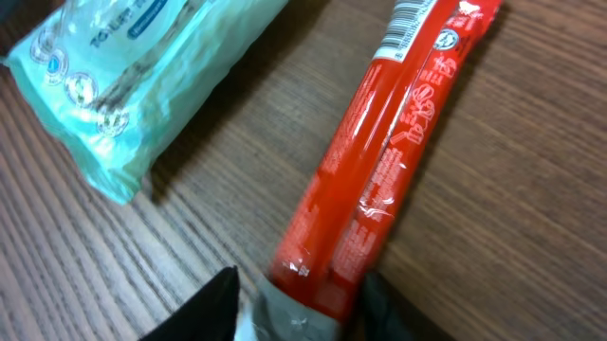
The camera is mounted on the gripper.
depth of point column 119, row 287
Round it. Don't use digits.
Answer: twelve centimetres
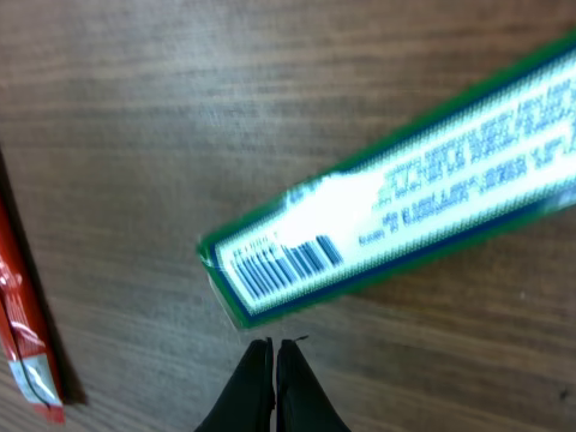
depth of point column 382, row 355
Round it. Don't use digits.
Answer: eleven centimetres
